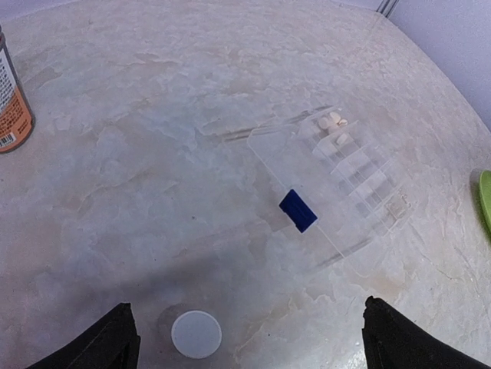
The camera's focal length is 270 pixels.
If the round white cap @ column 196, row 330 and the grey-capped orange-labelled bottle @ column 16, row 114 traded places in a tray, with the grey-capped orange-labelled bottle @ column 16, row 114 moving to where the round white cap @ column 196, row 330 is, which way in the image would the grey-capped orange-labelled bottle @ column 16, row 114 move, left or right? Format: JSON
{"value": "right"}
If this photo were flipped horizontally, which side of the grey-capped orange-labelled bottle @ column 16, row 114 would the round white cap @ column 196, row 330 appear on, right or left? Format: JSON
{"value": "left"}
